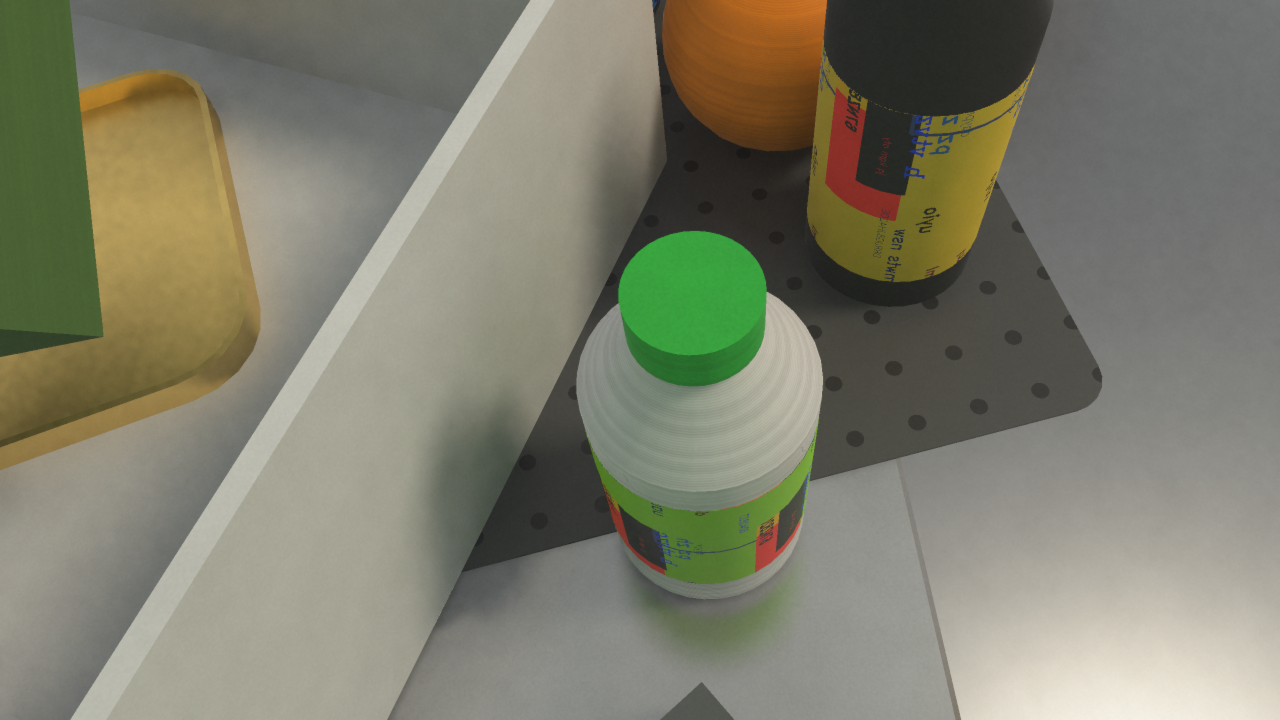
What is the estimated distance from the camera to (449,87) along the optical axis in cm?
37.9

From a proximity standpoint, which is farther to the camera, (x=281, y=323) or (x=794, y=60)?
(x=281, y=323)

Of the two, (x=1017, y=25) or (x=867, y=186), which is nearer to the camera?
(x=1017, y=25)

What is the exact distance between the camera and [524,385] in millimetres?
306

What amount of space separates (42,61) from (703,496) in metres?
0.187

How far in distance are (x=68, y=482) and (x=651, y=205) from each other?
21.6 centimetres

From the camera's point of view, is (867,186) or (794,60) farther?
(794,60)

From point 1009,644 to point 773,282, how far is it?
92.5cm

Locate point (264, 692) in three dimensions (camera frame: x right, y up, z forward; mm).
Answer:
(-81, -71, 215)

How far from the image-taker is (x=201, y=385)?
333mm

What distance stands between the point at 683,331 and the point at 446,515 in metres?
0.113

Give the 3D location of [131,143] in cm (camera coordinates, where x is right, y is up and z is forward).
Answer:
(-20.0, 8.5, 39.4)

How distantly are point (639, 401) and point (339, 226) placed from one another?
0.197 metres

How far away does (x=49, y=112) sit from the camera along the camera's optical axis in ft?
0.781

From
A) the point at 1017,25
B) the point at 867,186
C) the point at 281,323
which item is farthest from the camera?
the point at 281,323

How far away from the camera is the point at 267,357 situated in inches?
13.50

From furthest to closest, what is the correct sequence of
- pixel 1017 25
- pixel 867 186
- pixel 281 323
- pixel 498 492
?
pixel 281 323
pixel 498 492
pixel 867 186
pixel 1017 25

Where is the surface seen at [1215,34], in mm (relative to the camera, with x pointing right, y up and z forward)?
(881, 498, 1537)

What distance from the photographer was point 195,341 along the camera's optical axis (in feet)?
1.132

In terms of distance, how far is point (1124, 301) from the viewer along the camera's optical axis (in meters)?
1.322

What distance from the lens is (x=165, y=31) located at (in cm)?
42.4

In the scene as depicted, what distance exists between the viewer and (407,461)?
0.247 meters

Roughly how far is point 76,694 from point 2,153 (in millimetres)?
159
